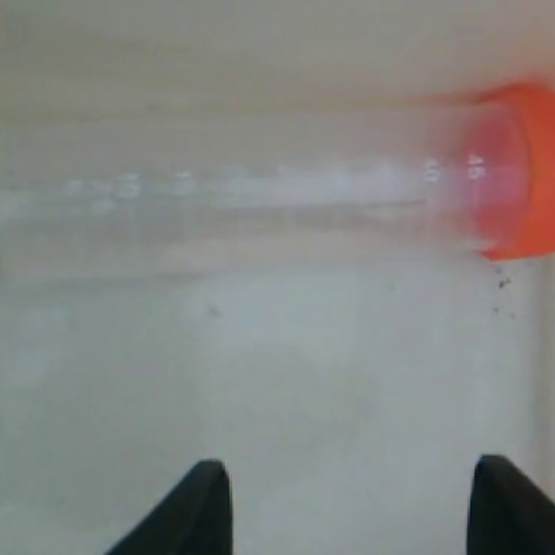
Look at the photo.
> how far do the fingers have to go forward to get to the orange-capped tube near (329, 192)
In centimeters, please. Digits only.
4.5
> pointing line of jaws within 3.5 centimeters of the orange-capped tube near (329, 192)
No.
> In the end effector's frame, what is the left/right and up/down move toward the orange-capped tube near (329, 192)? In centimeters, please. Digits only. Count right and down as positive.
(-0.4, -4.5)
